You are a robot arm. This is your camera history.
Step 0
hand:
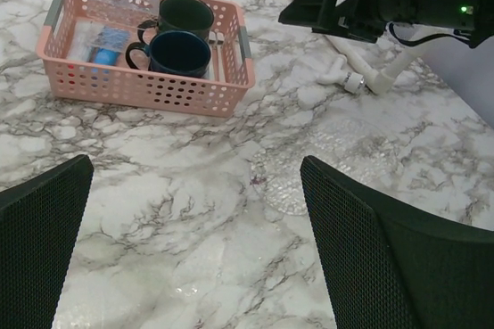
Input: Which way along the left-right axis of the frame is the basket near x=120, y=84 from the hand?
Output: Left
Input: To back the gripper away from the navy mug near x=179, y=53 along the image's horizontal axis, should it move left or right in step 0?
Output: Right
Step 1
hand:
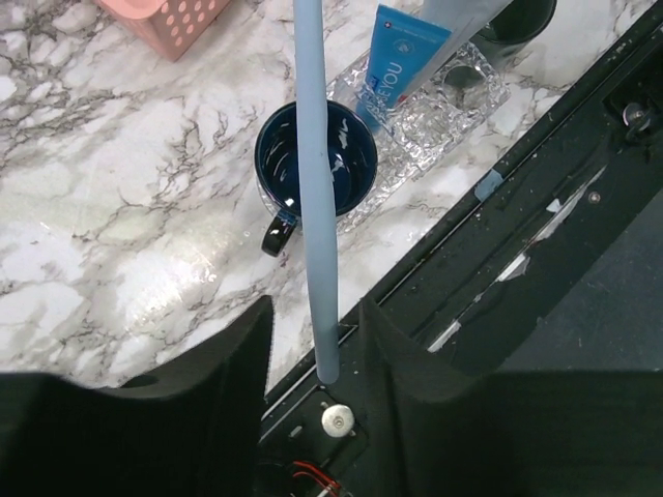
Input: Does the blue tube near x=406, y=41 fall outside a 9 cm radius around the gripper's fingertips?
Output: Yes
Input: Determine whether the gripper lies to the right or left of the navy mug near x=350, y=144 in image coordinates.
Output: Left
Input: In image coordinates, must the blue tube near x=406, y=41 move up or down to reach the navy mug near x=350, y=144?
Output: Down
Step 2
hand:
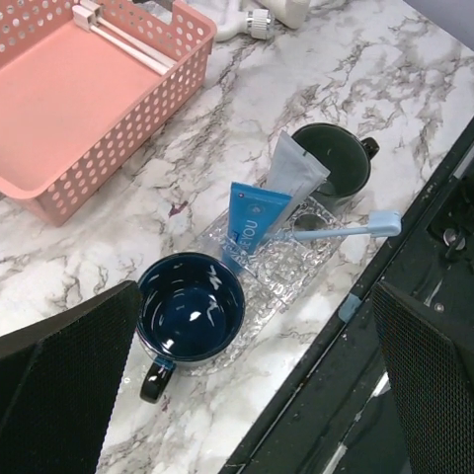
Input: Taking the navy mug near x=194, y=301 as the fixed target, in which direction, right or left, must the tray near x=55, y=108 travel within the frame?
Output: Right
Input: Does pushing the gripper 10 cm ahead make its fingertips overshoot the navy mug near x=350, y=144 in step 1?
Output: No
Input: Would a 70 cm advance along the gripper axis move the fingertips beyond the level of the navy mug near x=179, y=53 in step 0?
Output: Yes
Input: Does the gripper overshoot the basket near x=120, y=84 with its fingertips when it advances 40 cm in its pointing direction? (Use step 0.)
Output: Yes
